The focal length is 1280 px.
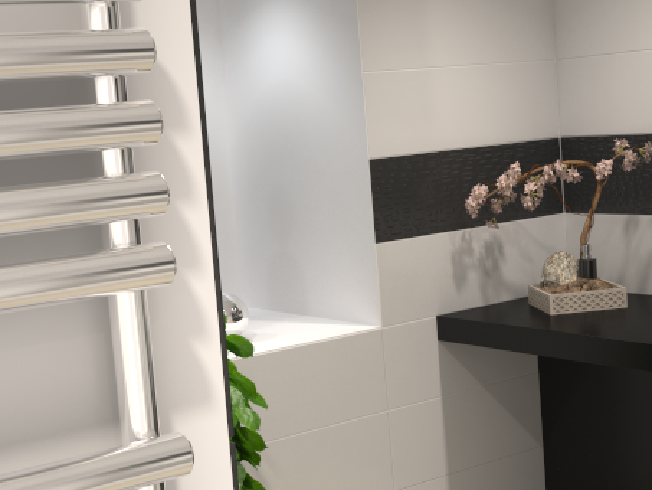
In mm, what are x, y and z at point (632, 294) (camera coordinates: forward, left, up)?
(4495, -1073, -174)

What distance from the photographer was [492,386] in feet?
14.9

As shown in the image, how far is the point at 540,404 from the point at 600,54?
1.28 meters

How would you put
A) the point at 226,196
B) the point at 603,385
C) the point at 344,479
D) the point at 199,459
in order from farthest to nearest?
the point at 226,196 → the point at 603,385 → the point at 344,479 → the point at 199,459

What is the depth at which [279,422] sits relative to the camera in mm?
4002

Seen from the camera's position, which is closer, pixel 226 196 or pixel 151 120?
pixel 151 120

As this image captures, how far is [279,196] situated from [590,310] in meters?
1.18

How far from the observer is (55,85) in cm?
63

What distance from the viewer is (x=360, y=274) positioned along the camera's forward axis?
4.29 meters

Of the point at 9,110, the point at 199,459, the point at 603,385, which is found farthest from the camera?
the point at 603,385

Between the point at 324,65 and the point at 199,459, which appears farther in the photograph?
the point at 324,65

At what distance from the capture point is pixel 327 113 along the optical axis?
4.33 m

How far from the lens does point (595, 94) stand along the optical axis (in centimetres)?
454

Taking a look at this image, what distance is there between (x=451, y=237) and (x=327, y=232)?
43 centimetres

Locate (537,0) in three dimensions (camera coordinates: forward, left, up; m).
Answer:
(4.60, -0.76, 0.87)

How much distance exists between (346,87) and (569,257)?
96 cm

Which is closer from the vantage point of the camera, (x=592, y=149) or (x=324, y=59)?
(x=324, y=59)

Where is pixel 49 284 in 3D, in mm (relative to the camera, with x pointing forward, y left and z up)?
(581, 127, -18)

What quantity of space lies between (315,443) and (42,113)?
3.58 m

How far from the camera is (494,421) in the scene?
4559 millimetres

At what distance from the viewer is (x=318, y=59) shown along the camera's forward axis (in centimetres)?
433

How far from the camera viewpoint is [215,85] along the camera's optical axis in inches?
189

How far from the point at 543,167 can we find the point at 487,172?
234 millimetres
